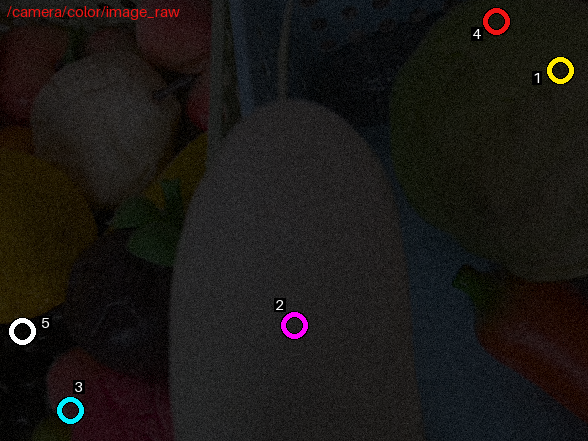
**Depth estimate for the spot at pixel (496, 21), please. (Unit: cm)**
14.9 cm

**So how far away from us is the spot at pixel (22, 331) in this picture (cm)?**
26.0 cm

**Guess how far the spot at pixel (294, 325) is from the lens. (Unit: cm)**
7.3 cm

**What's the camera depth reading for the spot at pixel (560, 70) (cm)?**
13.6 cm

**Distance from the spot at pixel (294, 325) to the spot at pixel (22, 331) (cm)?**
23.6 cm

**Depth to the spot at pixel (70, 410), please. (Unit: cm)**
24.6 cm

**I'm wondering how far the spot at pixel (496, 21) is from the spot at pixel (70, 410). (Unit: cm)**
24.3 cm

